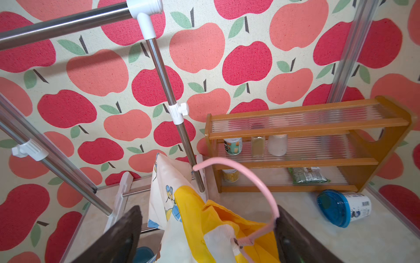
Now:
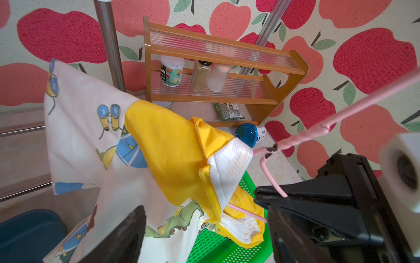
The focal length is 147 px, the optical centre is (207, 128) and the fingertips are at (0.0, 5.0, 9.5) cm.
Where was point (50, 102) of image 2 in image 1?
[154, 175]
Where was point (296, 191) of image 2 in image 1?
out of view
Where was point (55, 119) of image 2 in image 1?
[155, 184]
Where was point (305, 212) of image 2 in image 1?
out of view
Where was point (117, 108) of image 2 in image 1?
[171, 189]
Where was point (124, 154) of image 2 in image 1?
[176, 213]
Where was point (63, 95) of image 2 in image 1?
[158, 174]
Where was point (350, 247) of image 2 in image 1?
out of view
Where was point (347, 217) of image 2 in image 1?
out of view
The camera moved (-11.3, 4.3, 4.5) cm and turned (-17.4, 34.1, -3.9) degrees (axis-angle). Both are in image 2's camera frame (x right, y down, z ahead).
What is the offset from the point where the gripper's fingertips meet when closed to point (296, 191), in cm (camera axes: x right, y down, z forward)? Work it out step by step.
Match in image 1: out of view, so can't triangulate
Estimated depth ≈ 13.5 cm
Right of the camera ≈ 8.2 cm
Down from the camera ≈ 5.4 cm
From the fingertips = (right, down, depth) - fingertips = (8.2, 5.4, 13.5) - (0.0, 5.0, 9.5) = (8.2, 0.4, 4.0) cm
Would closing now pinch that exact spot? no
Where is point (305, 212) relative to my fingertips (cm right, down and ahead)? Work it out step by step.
Match in image 1: out of view, so can't triangulate
Estimated depth ≈ 12.3 cm
Right of the camera ≈ 8.2 cm
Down from the camera ≈ 6.5 cm
From the fingertips = (right, down, depth) - fingertips = (8.2, 6.5, 12.3) - (0.0, 5.0, 9.5) = (8.2, 1.5, 2.8) cm
Would closing now pinch that exact spot? no
